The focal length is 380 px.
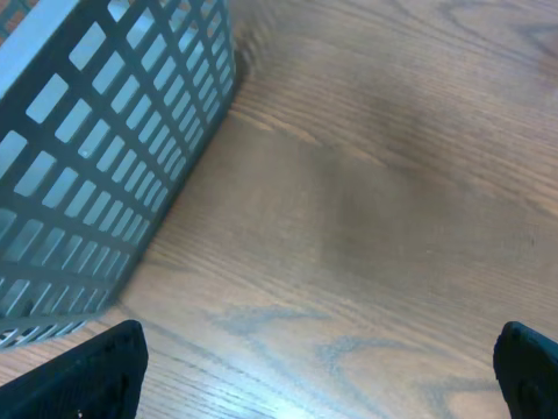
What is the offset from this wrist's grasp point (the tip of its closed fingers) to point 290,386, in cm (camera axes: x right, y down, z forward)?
(0.2, 13.9, 27.3)

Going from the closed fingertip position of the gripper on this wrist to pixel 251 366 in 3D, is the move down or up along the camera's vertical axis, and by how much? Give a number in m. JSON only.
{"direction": "down", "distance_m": 0.120}

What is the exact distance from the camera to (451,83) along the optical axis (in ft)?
1.47

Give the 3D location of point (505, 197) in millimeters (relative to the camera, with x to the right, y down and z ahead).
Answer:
(255, -14, 401)

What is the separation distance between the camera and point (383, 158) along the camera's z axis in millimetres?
427

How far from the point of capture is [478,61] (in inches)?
17.91

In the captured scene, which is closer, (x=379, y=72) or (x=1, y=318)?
(x=1, y=318)

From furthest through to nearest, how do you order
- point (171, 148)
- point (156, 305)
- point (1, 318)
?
point (156, 305) → point (171, 148) → point (1, 318)

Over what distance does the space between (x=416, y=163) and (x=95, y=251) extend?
0.33 metres

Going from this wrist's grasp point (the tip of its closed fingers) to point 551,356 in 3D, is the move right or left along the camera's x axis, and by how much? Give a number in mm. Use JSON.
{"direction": "right", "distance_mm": 44}

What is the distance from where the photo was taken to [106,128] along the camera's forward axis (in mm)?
255

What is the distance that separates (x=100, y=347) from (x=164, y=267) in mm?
337

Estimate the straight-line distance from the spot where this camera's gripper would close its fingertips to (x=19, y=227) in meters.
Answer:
0.20

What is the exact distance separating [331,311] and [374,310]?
0.04m

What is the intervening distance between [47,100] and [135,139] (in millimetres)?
90

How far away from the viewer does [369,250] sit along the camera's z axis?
0.40 metres

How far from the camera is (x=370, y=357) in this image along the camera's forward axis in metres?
0.37

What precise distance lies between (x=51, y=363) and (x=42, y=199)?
7.14 inches

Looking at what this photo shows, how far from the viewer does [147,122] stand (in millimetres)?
296

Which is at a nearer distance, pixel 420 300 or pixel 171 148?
pixel 171 148

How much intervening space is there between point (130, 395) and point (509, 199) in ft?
1.40

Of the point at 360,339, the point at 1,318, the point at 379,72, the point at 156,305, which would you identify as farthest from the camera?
the point at 379,72

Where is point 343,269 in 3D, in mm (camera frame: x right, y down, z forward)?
(69, 63, 395)

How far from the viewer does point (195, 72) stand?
33.0 cm

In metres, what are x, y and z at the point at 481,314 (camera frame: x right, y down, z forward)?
(0.209, 0.109, 0.368)

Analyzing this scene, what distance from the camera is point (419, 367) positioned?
1.182 feet

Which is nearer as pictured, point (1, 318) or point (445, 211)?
point (1, 318)
